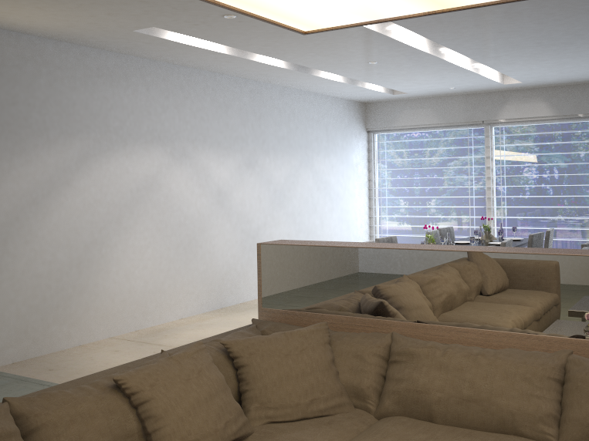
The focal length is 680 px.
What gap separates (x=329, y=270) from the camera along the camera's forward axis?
10.5 ft

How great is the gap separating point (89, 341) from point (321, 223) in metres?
4.01

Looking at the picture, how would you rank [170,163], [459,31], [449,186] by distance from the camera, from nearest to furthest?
[459,31], [170,163], [449,186]

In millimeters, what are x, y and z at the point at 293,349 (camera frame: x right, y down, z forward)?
(-3, 513, 2758)

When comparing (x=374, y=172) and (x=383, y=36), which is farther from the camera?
(x=374, y=172)

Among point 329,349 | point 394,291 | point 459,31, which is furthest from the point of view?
point 459,31

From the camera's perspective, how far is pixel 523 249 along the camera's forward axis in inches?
113

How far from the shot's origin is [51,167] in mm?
5418

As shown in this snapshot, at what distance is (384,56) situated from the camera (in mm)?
6425

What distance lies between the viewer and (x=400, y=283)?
303 centimetres

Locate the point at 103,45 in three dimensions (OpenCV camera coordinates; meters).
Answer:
(-1.61, -1.47, 5.64)

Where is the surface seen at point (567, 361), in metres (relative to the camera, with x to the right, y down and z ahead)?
(0.98, 0.51, 2.49)

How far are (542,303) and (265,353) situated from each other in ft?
3.62

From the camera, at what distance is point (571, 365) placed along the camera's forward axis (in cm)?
247

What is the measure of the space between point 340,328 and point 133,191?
3.51 metres

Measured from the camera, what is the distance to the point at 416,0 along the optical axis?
7.34 feet

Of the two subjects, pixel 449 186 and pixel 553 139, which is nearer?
pixel 553 139

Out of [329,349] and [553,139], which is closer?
[329,349]

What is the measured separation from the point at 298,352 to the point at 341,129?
705cm

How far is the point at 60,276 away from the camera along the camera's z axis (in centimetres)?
553

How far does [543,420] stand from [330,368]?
81cm

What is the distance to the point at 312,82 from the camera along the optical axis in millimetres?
7949

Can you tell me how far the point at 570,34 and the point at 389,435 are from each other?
4.34 meters
